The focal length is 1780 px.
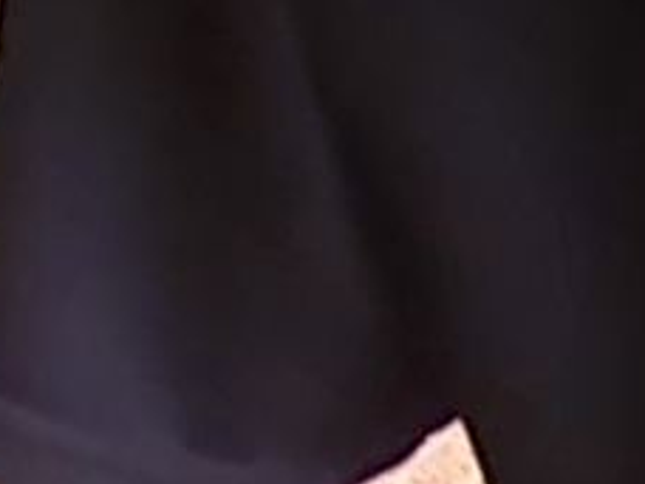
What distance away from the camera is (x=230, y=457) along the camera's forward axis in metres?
0.307

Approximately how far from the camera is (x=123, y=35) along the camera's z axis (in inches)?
11.41

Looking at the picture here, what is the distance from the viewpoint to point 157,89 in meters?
0.289

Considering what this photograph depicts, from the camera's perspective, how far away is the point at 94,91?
0.959 ft

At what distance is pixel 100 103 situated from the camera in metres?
0.293

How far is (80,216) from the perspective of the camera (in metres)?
0.295
